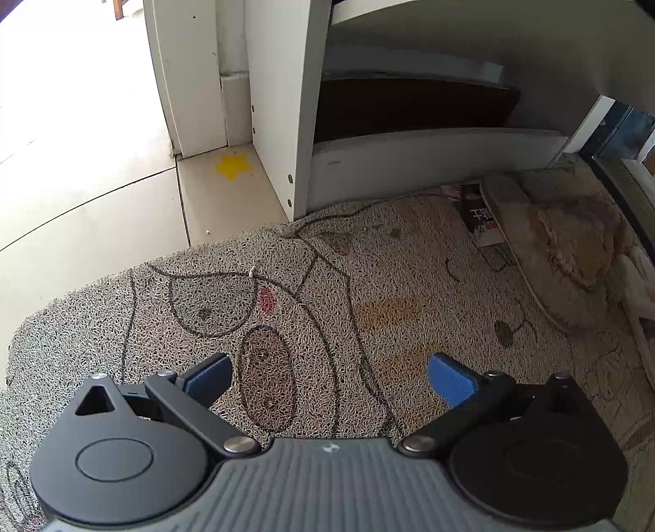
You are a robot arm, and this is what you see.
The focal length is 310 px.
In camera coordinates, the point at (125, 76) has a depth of 43.9 cm.
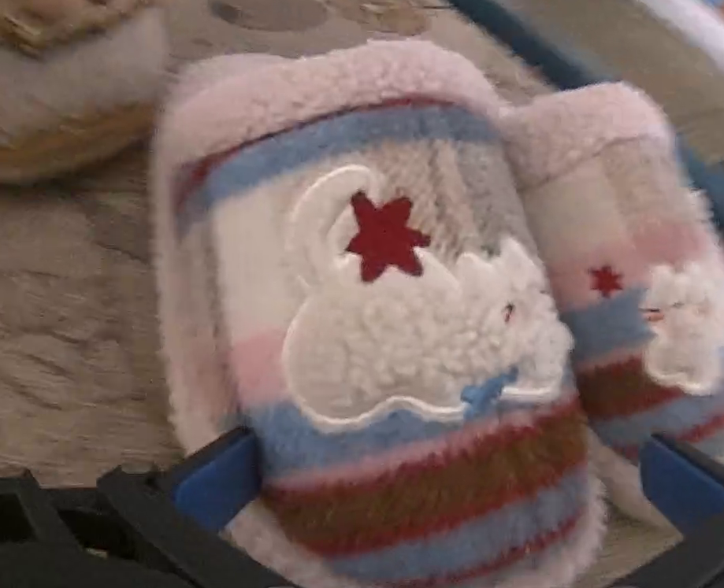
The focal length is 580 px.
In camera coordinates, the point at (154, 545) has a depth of 7.0 cm.
